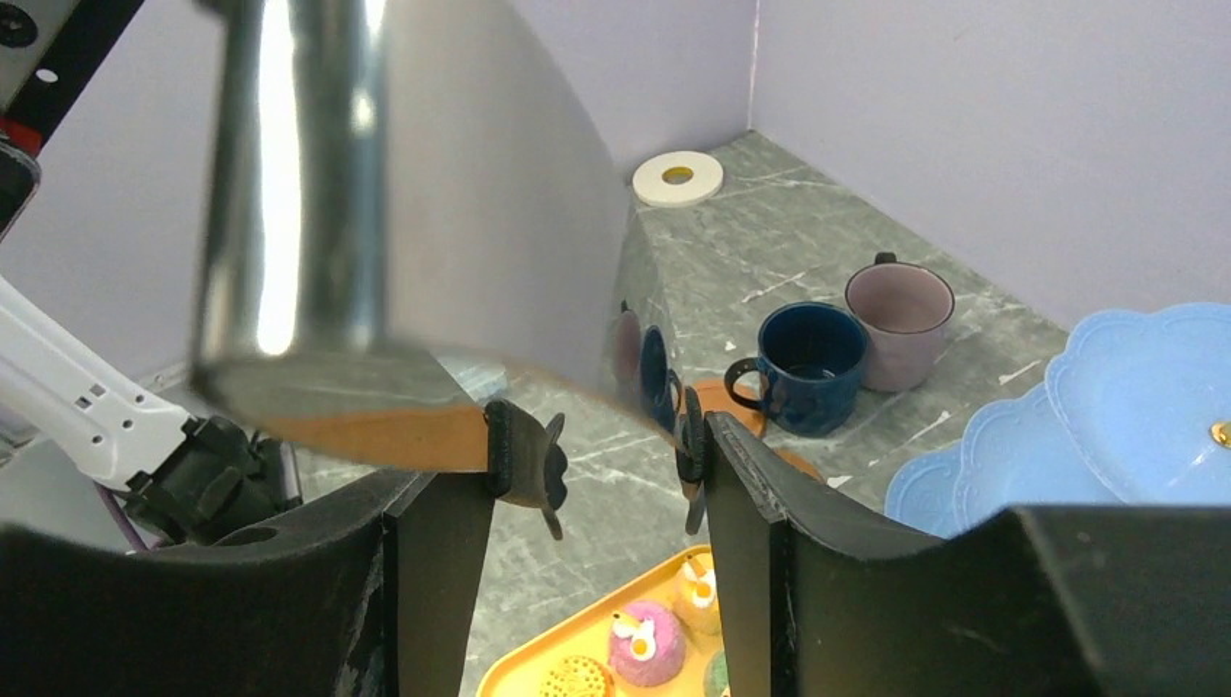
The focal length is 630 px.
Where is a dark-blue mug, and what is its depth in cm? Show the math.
Location: (809, 363)
Endpoints: (772, 421), (838, 308)
Span in the image = √((838 - 772)² + (421 - 308)²) = 131 px
Real span ≈ 11.4 cm
Distance = focal length × real span / span in the image = 630 × 11.4 / 131 = 54.8 cm
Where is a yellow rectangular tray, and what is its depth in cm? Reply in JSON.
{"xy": [575, 638], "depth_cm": 46.8}
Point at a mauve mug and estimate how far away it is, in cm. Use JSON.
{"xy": [899, 298], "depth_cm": 57.8}
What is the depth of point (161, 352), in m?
0.730
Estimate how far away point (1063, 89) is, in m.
0.521
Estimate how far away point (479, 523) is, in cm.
12.6
